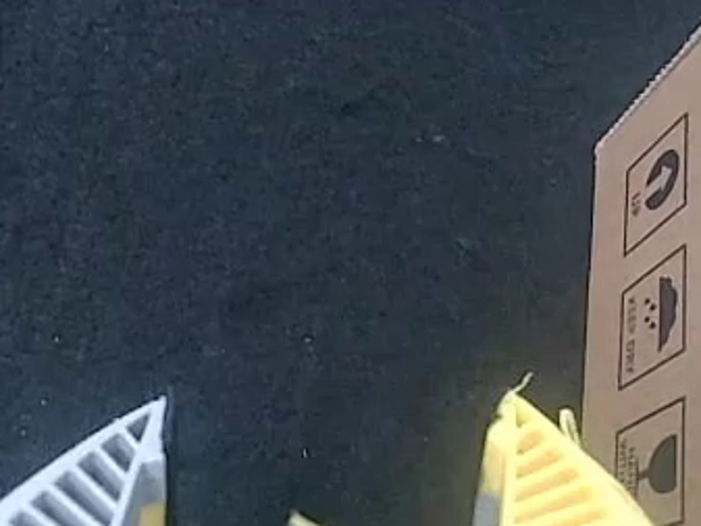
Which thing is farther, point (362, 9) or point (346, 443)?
point (362, 9)

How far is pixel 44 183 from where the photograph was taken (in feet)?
0.66

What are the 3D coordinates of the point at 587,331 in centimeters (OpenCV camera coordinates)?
(5.3, 1.5, 21.6)

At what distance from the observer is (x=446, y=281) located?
21.5cm

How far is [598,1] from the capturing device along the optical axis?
0.887ft

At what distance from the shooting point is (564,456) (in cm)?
12.1

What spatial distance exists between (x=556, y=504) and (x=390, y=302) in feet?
0.33

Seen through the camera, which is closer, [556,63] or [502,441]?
[502,441]

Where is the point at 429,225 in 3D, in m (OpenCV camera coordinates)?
(0.018, -0.009, 0.221)

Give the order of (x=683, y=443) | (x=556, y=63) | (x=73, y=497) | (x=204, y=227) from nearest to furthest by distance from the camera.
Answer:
(x=73, y=497), (x=683, y=443), (x=204, y=227), (x=556, y=63)

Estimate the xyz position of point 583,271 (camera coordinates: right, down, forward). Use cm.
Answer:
(5.4, 0.2, 22.6)

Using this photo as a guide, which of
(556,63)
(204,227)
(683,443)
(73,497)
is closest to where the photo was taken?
(73,497)

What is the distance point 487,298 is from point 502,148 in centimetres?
4.2

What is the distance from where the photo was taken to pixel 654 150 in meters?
0.21

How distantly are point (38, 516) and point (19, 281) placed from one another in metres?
0.10

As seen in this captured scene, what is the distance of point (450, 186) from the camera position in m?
0.23

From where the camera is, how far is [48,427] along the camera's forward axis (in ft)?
0.58

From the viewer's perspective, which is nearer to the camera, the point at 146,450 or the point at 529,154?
the point at 146,450

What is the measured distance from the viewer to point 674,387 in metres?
0.17

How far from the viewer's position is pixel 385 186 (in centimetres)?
22.3

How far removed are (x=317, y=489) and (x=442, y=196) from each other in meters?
0.08

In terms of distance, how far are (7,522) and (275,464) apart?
89 millimetres

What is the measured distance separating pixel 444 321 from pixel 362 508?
47 millimetres
